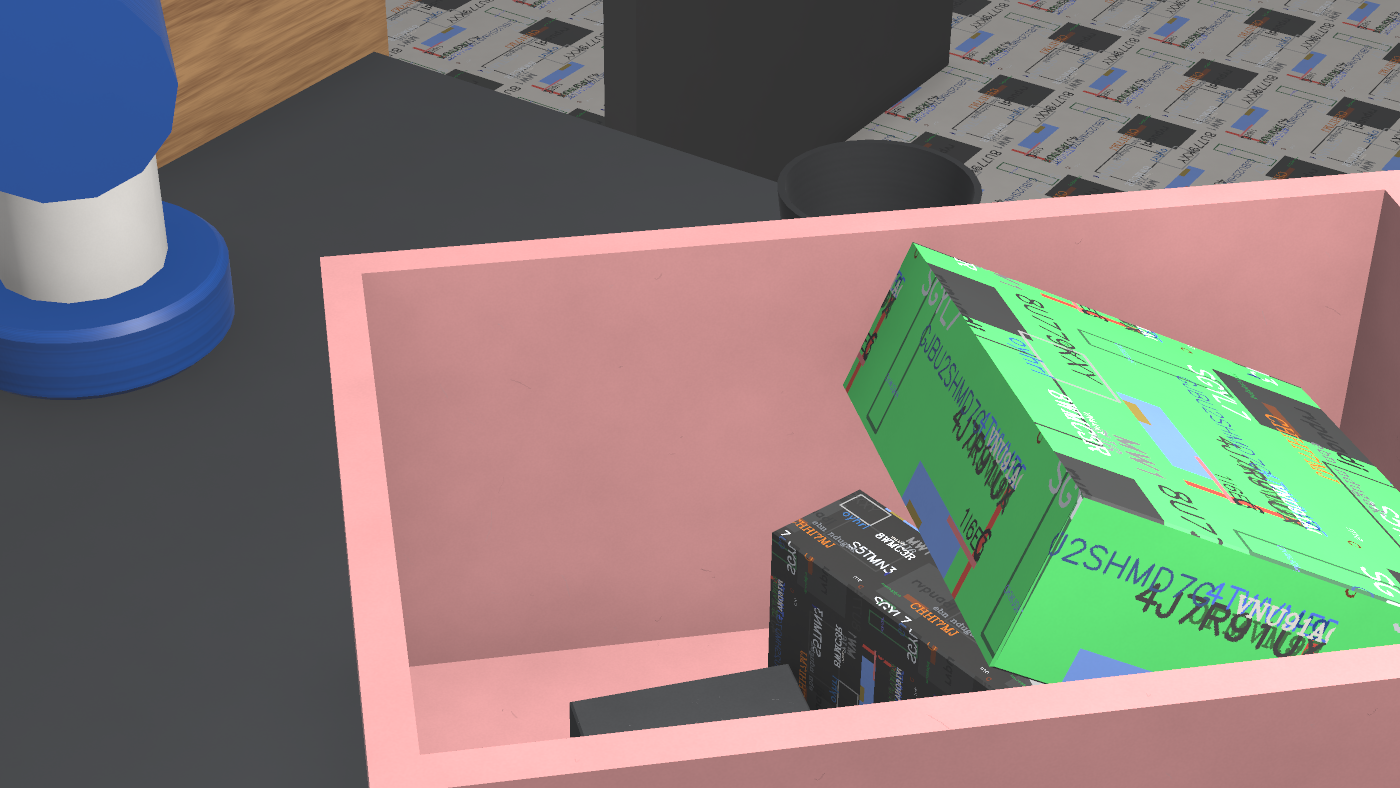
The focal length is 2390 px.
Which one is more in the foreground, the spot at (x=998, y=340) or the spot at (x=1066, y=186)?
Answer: The spot at (x=998, y=340).
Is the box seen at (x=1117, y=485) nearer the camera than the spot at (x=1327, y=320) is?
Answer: Yes.
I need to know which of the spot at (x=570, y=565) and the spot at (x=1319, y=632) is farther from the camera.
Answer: The spot at (x=570, y=565).
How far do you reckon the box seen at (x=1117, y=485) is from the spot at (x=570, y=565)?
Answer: 26.2 centimeters.
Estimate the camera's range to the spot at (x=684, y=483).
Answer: 84.8 centimeters.
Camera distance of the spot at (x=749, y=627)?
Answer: 89.0 centimeters.
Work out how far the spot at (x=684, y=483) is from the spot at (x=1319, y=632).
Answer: 25.7 centimeters.
